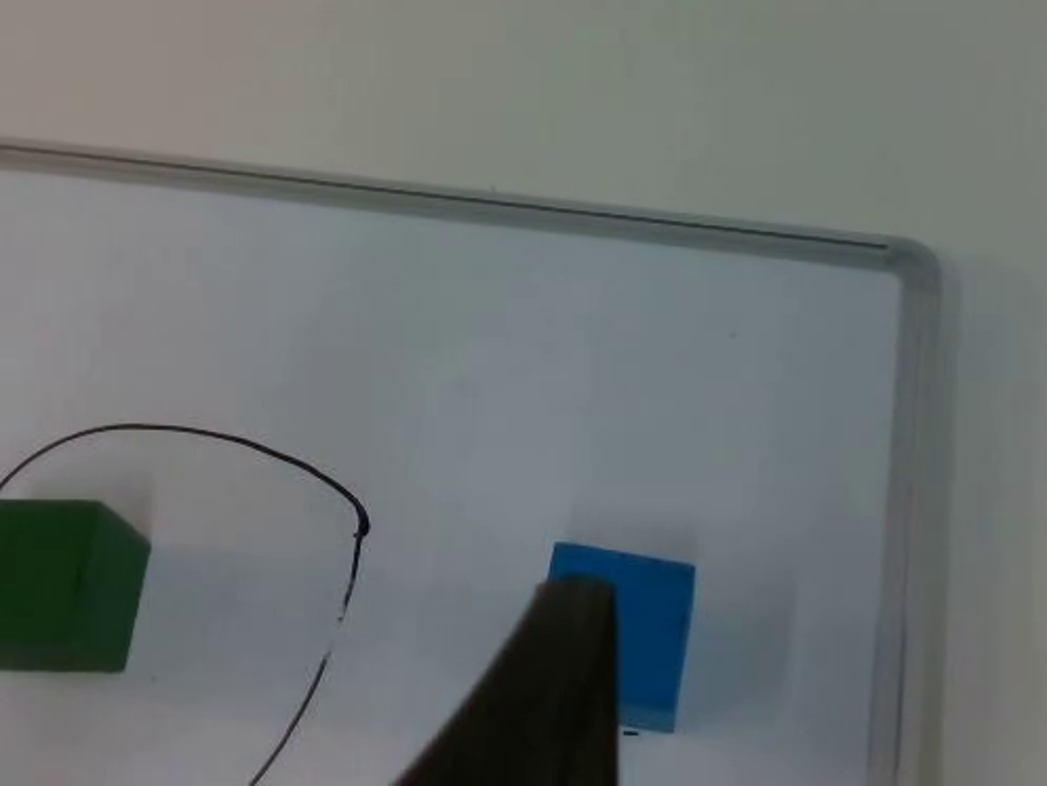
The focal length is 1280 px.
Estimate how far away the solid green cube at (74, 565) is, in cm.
45.4
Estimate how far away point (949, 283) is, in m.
0.55
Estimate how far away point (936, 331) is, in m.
0.53
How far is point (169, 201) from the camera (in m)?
0.58
